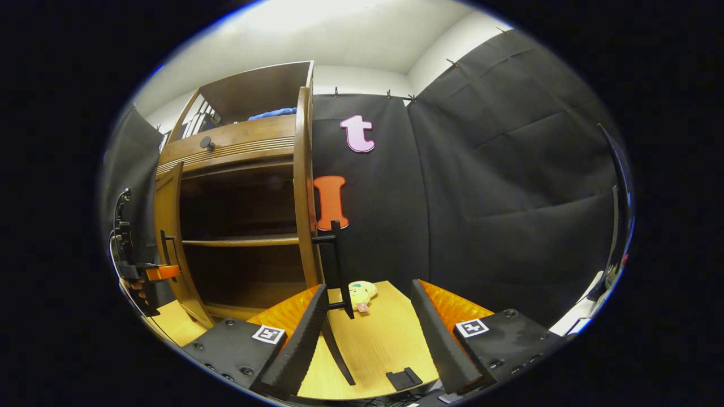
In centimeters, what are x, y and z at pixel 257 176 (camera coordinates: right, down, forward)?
(-34.8, -11.7, 51.8)

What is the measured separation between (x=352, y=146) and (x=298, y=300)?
3.426ft

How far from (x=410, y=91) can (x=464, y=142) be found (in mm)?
1870

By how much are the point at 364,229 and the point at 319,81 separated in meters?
2.16

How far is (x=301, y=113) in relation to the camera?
0.17 m

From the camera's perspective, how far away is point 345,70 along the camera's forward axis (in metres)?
1.82

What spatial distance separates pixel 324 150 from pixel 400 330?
1063 millimetres

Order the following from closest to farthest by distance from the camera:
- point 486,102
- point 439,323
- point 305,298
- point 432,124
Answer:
point 439,323 → point 305,298 → point 486,102 → point 432,124

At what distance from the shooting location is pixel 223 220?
25.61 inches

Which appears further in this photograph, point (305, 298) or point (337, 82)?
point (337, 82)

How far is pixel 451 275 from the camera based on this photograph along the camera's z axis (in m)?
0.84

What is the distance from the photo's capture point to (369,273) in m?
1.01

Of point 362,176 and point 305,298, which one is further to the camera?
point 362,176

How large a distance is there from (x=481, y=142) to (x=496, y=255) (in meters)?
0.60

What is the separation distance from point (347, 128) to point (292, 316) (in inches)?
45.07

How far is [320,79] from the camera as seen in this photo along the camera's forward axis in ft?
5.68

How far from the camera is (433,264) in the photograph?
975 mm

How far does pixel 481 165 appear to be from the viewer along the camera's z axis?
70.3 centimetres

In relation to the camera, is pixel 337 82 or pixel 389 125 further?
pixel 337 82

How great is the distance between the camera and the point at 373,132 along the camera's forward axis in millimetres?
1068

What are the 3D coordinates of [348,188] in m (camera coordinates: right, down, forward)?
(-0.084, -0.124, 1.019)

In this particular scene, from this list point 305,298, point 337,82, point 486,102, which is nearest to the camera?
point 305,298

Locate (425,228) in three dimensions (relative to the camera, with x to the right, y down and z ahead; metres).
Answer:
(0.374, 0.138, 1.028)
